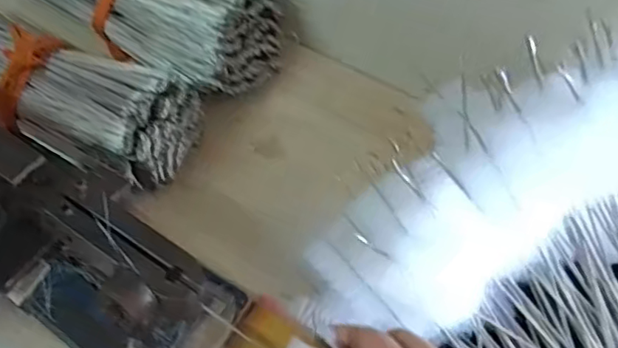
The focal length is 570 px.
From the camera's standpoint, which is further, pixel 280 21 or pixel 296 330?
pixel 280 21

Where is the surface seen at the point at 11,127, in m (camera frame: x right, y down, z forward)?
(-0.305, -0.050, 0.544)

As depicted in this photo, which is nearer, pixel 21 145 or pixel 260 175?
pixel 21 145

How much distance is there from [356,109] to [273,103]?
0.303 ft

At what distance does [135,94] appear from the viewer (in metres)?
0.510

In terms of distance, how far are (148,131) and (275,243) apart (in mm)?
175

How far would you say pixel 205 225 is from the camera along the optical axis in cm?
56.5

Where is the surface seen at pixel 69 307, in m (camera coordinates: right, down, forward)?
(-0.189, 0.106, 0.421)

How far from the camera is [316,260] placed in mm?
415

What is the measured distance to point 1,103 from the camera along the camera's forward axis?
0.536 meters

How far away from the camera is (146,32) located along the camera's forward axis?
2.062ft

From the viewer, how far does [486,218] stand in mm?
390

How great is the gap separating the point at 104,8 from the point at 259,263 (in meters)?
0.341

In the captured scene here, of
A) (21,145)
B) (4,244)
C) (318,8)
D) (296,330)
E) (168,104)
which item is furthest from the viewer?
(318,8)

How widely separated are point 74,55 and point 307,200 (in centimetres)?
28.8

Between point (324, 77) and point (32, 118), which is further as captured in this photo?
point (324, 77)

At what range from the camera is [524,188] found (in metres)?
0.433

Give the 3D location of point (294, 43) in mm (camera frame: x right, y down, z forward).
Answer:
(-21, -151, 683)

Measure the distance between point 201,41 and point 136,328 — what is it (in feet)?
1.229

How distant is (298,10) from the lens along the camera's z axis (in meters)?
0.680

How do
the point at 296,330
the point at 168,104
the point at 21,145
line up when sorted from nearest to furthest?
the point at 296,330 → the point at 21,145 → the point at 168,104

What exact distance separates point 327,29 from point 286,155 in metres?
0.162

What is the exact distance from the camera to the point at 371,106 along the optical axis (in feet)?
2.192
